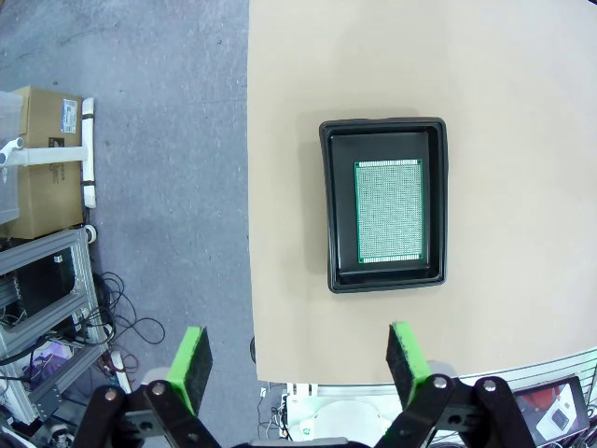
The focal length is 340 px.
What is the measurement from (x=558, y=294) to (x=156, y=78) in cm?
144.6

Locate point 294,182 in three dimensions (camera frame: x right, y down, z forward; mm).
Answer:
(-5, -52, 383)

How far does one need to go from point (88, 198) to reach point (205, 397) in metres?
1.132

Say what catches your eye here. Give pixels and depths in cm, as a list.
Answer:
- tan bench (522, 139): 35.3 cm
- shallow glossy black plastic tray (332, 205): 35.3 cm

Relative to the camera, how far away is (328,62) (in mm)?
352

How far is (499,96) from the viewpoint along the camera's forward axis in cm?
34.4

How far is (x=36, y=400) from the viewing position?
82.2 cm

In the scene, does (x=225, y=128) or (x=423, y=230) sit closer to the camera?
(x=423, y=230)

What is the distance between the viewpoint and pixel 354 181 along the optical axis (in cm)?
37.7

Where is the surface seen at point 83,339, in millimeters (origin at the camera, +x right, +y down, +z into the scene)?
(-1021, 526, 1303)

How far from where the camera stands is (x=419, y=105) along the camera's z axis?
35.6 cm

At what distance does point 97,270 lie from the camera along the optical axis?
1.410 m

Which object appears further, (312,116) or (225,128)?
(225,128)

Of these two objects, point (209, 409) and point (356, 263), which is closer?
point (356, 263)

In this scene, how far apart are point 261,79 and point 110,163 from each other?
1.215 meters

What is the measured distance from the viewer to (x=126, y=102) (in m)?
1.222

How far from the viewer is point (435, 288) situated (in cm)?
40.0

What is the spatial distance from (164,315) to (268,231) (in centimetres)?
125.3
